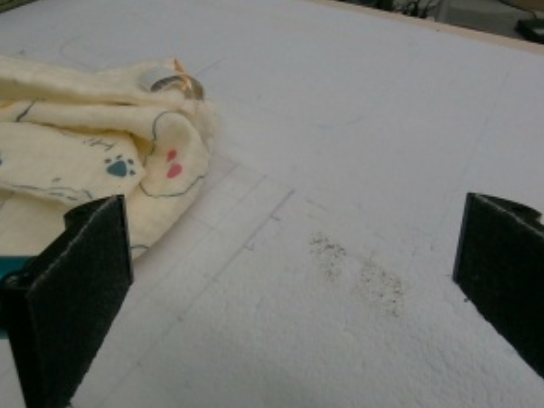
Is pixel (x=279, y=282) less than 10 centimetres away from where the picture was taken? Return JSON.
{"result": false}
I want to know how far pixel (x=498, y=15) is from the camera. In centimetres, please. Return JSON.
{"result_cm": 207.7}
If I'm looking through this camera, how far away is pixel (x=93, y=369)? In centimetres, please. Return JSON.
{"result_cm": 15.4}
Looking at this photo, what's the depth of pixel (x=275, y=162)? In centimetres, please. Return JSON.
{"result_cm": 24.4}
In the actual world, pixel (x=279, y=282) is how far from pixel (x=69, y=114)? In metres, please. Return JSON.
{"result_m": 0.136}
